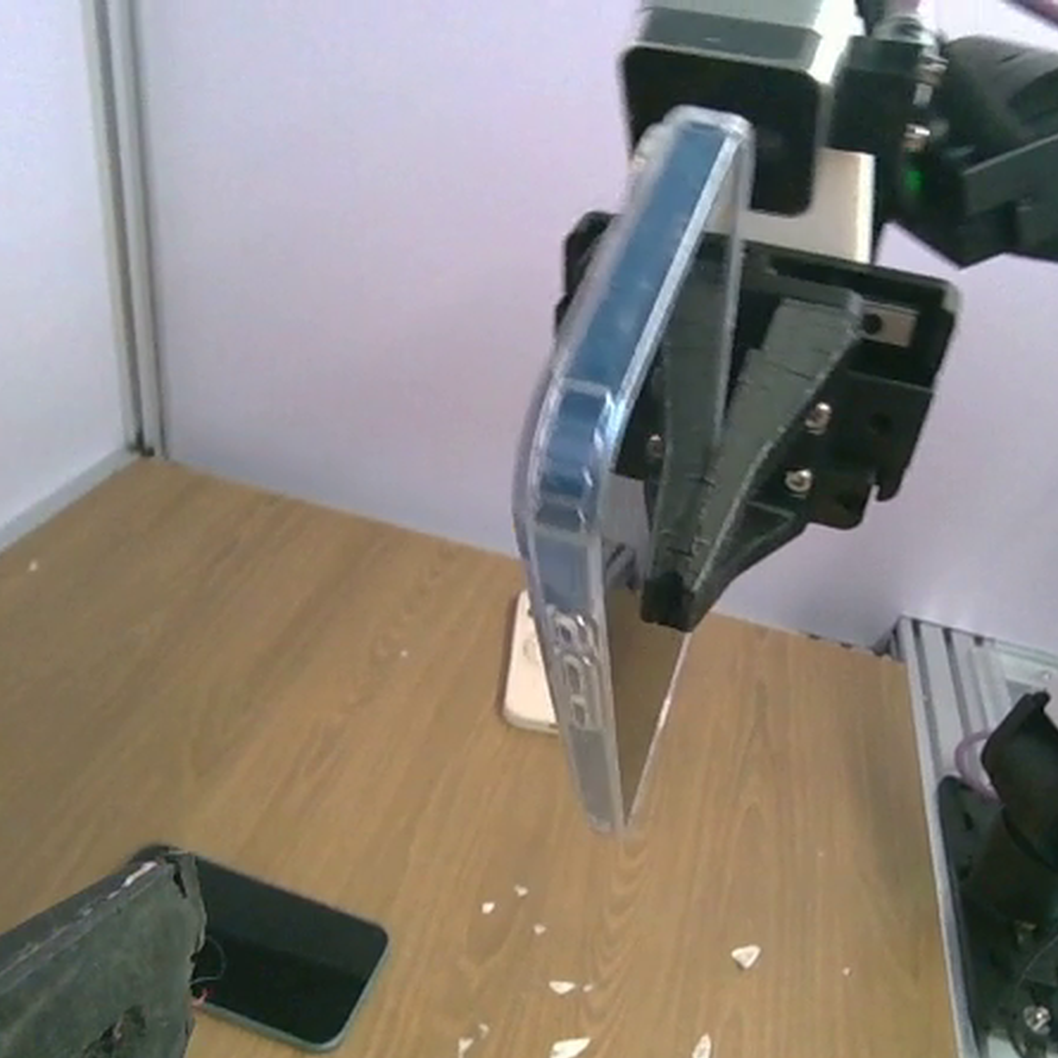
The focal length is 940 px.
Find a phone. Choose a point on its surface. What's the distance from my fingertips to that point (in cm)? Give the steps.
Where the fingertips would meet: at (629, 914), depth ≈ 9.5 cm
Phone: at (284, 968), depth ≈ 46.2 cm
Forward = object depth - fingertip depth = 46.2 - 9.5 = 36.7 cm
Right of the fingertips ≈ -16.9 cm
Down from the fingertips ≈ 15.9 cm
Straight-line distance = √(forward² + right² + down²) = √(36.7² + (-16.9)² + 15.9²) = 43.4 cm
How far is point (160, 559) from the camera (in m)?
0.71
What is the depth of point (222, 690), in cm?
61.6
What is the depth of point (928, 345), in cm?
23.4
